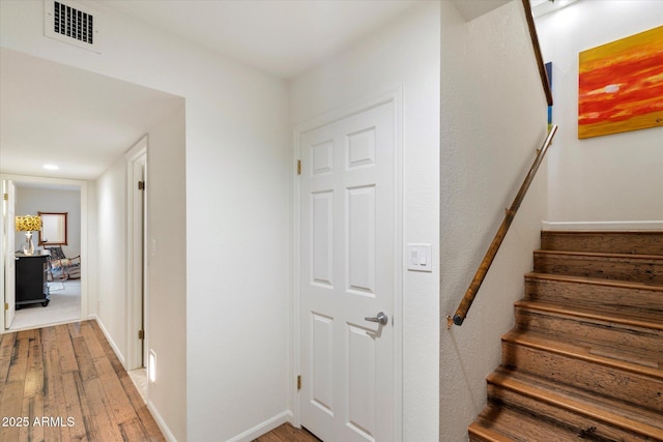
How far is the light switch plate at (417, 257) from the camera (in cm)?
147.3
